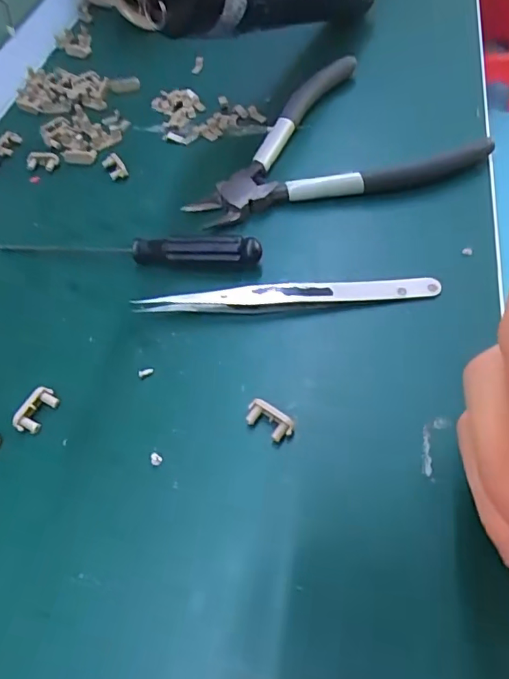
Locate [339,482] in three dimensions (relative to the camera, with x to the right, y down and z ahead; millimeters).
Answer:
(31, 53, 191)

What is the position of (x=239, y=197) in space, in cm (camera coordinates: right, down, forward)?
(-0.8, -7.1, 25.8)

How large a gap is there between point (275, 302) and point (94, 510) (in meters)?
0.109

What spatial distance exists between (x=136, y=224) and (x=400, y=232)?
13.8cm

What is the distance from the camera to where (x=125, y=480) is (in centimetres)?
19.3

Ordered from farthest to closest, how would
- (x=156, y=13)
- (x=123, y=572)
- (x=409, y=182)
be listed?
1. (x=409, y=182)
2. (x=156, y=13)
3. (x=123, y=572)

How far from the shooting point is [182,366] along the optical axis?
0.215 metres

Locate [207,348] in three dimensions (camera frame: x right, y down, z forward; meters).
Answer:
(-0.020, 0.004, 0.219)

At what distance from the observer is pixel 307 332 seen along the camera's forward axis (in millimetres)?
221

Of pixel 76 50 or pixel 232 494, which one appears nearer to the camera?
pixel 232 494

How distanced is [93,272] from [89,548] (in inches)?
5.01

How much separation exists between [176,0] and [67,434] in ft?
0.607

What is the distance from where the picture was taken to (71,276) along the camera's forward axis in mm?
249

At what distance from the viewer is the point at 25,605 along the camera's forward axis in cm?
17.1

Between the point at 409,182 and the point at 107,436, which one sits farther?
the point at 409,182

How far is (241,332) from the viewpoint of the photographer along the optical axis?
22.3cm

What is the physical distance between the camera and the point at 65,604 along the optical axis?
170 millimetres

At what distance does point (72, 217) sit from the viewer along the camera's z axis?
0.890 feet

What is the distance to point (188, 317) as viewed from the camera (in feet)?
0.750

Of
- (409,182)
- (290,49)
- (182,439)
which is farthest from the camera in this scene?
(290,49)

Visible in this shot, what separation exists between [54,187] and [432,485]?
0.243 meters

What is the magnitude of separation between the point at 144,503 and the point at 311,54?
0.299 m

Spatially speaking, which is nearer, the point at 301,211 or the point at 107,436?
the point at 107,436
